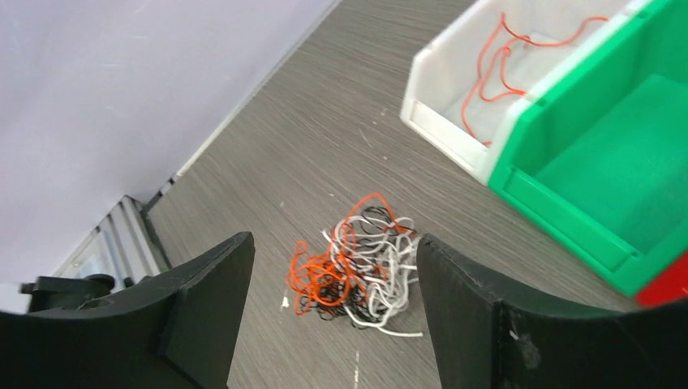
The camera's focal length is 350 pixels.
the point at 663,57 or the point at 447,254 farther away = point at 663,57
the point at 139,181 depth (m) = 0.63
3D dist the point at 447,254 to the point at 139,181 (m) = 0.65
